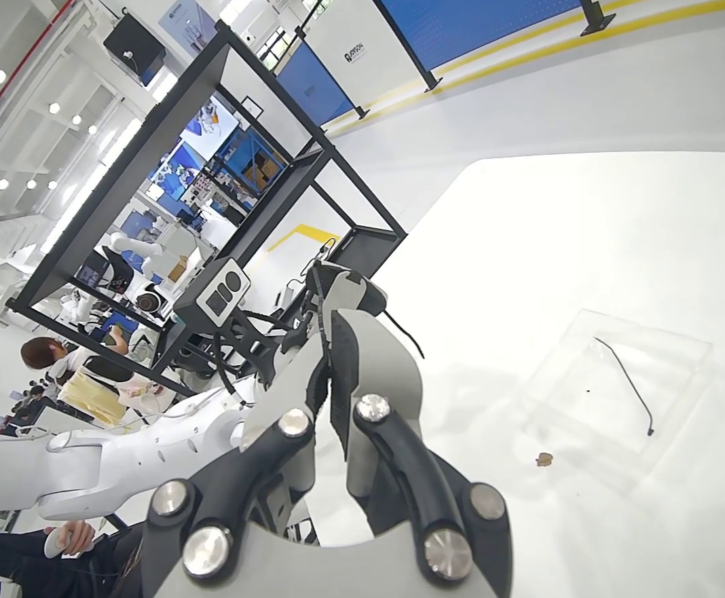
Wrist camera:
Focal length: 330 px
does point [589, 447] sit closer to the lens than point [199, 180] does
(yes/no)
yes
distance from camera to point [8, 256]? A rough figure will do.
roughly 13 ft
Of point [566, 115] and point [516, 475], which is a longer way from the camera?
point [566, 115]
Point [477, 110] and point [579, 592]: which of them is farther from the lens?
point [477, 110]
